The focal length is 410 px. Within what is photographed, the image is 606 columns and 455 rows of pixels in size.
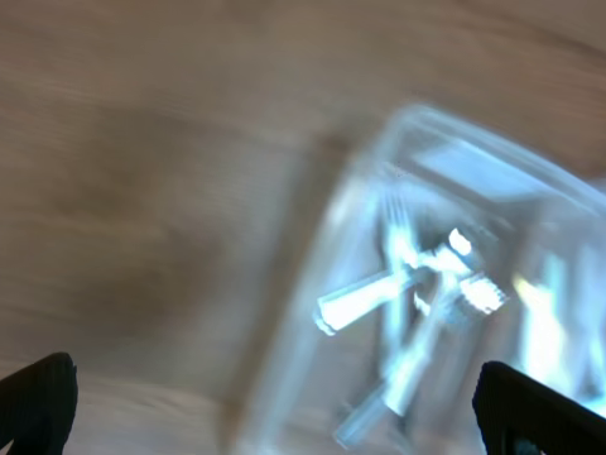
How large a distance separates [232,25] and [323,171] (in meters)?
0.138

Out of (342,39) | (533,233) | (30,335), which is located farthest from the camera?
(533,233)

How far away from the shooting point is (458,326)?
373 millimetres

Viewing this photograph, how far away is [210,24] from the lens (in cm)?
32.3

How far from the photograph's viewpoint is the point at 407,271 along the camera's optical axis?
35.6 cm

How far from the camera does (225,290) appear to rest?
0.329m

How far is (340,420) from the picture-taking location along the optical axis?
35.2 cm

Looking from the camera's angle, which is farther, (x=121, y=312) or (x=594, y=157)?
(x=594, y=157)

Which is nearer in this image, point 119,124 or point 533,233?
point 119,124

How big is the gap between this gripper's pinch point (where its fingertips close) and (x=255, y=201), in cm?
24.7

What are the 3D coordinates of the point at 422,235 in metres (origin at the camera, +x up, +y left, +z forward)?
(-0.007, -0.102, 0.360)

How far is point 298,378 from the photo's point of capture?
343 mm

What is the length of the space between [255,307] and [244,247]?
0.051m

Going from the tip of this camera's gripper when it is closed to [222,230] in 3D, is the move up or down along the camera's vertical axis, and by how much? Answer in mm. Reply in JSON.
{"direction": "up", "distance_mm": 32}

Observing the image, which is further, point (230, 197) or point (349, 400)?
point (349, 400)

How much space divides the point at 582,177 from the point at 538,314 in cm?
13.6

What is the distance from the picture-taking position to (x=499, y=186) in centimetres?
31.9

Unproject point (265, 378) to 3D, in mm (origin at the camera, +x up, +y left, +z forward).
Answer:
(-125, 31, 337)

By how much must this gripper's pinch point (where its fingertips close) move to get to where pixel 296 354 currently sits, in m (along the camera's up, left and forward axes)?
(-0.072, 0.000, 0.248)

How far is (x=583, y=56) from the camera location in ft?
1.308

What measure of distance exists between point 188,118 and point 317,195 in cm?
12.1

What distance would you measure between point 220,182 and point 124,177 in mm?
74

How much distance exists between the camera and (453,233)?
0.368 metres

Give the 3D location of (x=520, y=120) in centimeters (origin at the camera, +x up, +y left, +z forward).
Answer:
(9.8, -19.9, 38.6)

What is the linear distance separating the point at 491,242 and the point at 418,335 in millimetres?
108

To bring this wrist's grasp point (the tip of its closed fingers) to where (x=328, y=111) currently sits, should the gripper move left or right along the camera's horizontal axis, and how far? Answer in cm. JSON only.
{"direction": "right", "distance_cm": 2.8}

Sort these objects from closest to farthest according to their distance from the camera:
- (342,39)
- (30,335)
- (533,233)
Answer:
(30,335) < (342,39) < (533,233)
